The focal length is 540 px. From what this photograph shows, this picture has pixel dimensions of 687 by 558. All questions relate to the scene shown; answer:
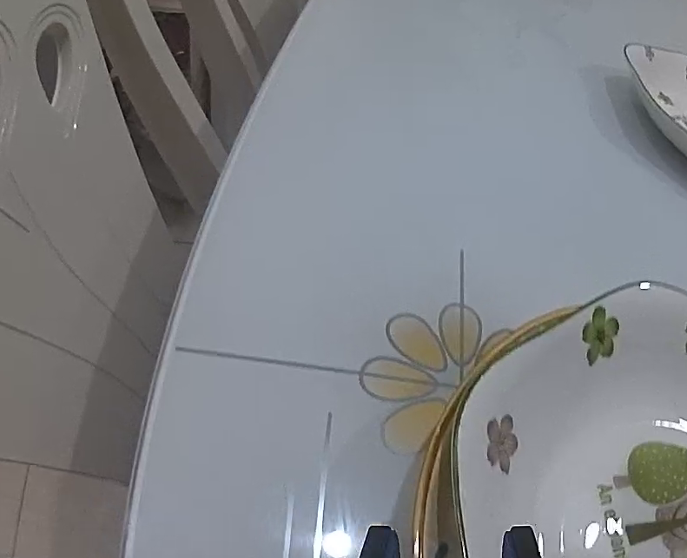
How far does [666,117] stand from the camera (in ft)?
0.985

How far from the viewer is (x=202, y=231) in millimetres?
234

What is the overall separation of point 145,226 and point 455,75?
0.755 feet

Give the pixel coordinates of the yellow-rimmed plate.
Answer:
[441, 424]

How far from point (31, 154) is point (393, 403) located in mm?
232

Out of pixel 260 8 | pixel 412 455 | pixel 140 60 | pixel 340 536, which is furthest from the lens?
pixel 260 8

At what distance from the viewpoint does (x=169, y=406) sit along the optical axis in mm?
184

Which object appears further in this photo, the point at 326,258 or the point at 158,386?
the point at 326,258

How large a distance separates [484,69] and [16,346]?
0.336 m

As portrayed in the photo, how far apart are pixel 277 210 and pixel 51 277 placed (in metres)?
0.135

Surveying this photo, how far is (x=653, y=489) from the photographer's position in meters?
0.159

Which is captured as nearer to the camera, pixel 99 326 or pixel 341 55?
pixel 99 326

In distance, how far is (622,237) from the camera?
26.7 cm

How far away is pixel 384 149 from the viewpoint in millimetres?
280

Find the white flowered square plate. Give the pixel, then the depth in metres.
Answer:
(637,486), 0.159 metres

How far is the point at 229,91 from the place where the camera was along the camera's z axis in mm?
529

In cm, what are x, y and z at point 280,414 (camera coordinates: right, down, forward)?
(-2.3, 4.7, 18.6)

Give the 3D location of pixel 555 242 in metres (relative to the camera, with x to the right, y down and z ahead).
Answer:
(0.105, -0.021, 0.255)

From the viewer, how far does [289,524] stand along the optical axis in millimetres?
163
